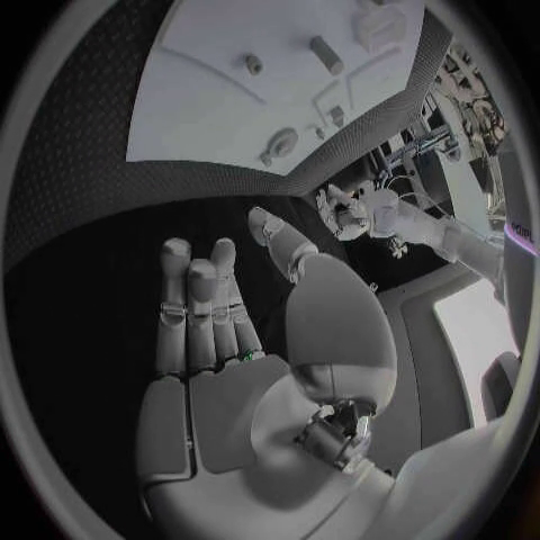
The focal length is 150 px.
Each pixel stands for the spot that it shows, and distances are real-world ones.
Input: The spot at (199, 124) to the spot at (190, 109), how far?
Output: around 24 millimeters
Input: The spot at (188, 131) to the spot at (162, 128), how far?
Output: around 34 millimeters
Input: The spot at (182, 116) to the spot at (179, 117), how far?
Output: around 4 millimeters
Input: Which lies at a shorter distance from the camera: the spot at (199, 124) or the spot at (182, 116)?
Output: the spot at (182, 116)
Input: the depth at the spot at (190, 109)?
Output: around 117 millimeters
